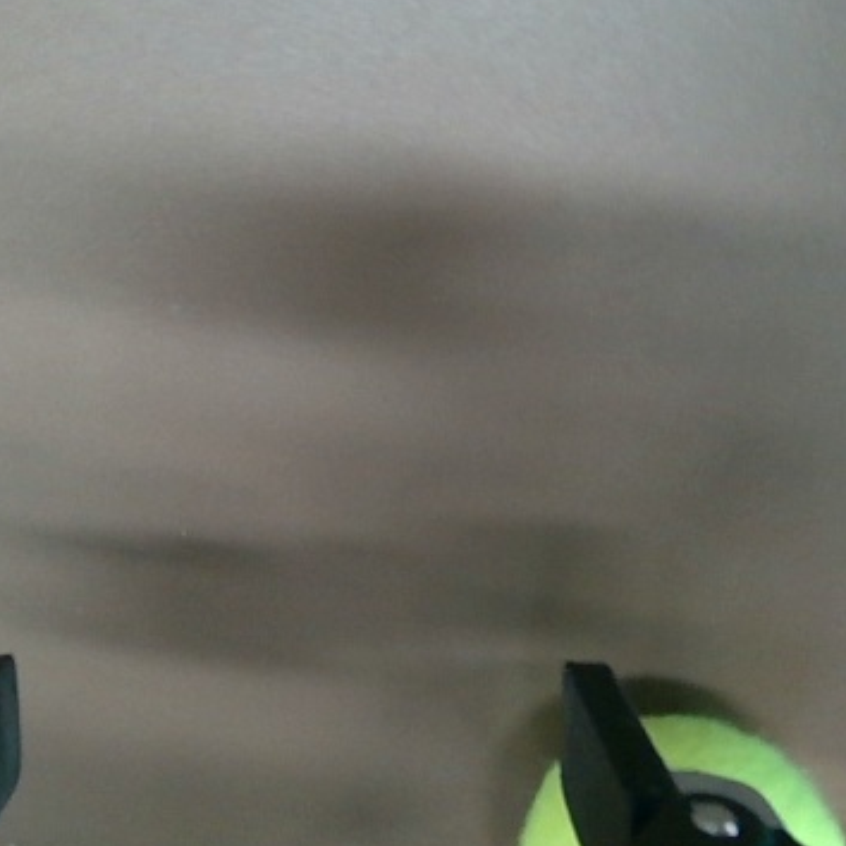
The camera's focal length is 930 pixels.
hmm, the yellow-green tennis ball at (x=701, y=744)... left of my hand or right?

right

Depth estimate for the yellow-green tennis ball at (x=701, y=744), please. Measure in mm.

206

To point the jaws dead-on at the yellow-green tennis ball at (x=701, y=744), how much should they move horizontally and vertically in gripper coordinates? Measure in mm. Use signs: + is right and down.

(88, 34)

